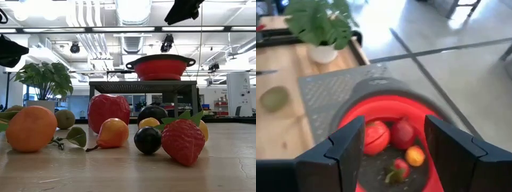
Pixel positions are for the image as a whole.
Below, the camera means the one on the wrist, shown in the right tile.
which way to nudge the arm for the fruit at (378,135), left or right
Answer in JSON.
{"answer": "left"}

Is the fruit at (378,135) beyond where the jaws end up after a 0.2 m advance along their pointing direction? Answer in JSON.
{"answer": false}

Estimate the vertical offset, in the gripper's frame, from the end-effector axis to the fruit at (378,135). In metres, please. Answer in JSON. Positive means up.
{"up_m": -0.097}

